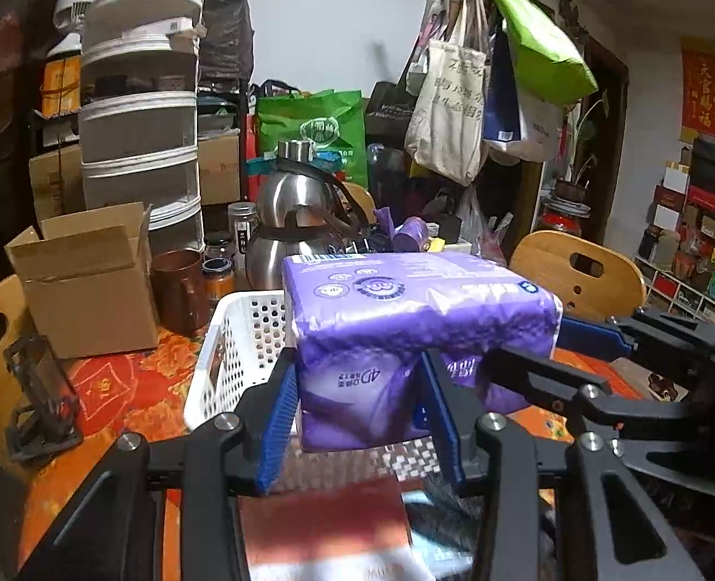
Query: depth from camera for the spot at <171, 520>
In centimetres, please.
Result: about 23.3 centimetres
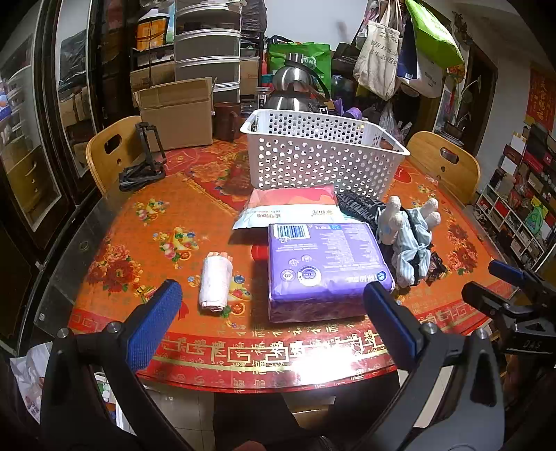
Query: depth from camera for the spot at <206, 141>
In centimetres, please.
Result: about 57.6 centimetres
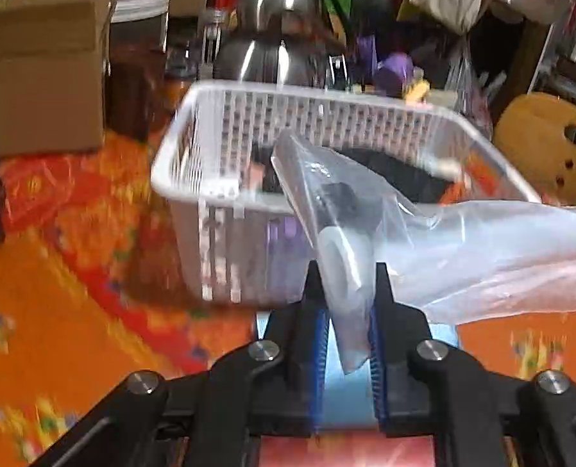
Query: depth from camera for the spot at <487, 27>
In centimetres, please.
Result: about 90.0 centimetres
